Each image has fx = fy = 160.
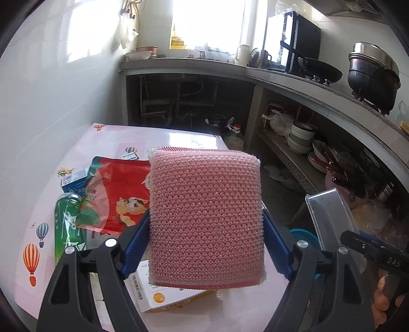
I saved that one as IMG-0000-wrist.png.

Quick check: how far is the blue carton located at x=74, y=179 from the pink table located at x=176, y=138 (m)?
0.337 m.

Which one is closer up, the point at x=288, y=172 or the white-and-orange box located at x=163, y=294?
The white-and-orange box located at x=163, y=294.

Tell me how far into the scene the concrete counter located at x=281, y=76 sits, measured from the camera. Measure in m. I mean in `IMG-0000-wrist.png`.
0.573 m.

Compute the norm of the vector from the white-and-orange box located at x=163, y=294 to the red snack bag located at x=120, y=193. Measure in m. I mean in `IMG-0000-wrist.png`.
0.153 m.

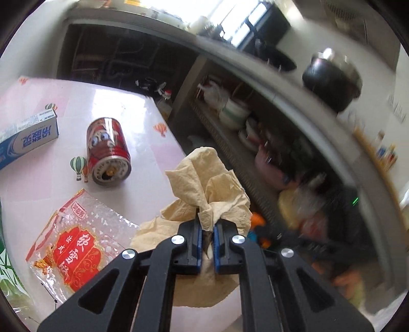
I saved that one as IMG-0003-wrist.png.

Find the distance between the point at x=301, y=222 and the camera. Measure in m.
0.506 m.

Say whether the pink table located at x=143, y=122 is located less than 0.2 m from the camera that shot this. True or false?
False.

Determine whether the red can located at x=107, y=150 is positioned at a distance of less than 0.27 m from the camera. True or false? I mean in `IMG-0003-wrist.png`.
True.

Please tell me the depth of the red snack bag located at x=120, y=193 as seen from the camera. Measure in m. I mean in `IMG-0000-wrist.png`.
0.212 m.

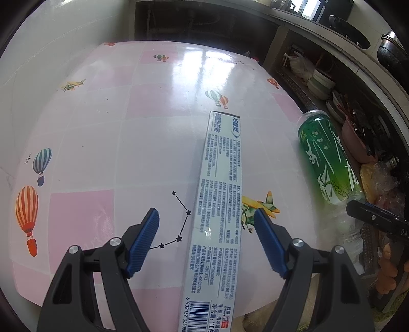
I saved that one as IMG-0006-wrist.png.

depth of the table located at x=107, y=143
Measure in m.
0.155 m.

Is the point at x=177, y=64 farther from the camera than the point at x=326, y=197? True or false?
True.

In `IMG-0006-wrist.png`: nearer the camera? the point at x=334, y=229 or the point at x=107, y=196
The point at x=107, y=196.

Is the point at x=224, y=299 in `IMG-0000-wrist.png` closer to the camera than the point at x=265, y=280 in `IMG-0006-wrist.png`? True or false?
False.

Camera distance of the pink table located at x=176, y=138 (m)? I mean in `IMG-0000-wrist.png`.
0.499 m.

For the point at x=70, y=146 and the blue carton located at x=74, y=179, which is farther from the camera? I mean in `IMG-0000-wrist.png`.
The point at x=70, y=146.

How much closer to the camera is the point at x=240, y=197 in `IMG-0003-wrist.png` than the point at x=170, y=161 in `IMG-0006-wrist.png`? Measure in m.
0.040 m.

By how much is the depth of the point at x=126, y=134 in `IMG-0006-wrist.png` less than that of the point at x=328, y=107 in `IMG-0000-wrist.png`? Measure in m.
0.202 m.

